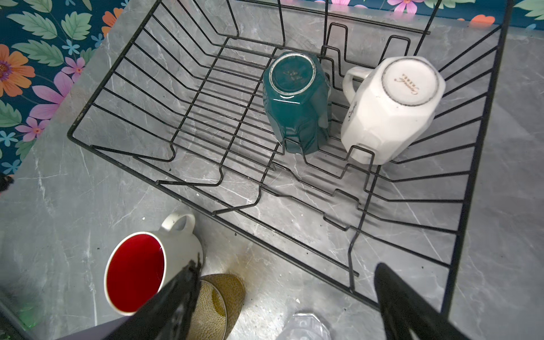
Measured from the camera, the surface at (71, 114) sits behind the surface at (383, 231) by 18 cm.
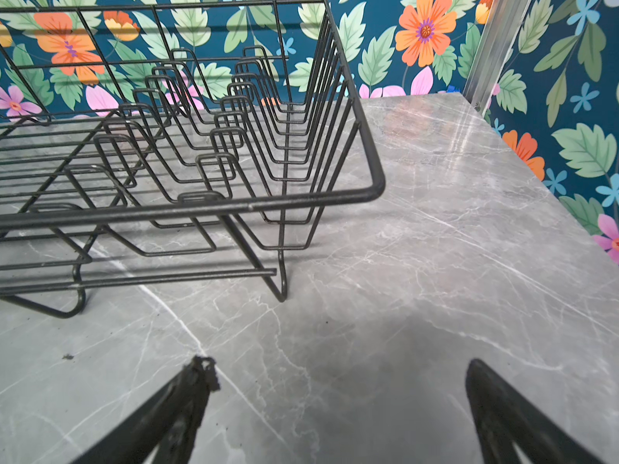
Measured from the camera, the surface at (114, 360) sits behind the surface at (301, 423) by 3 cm.
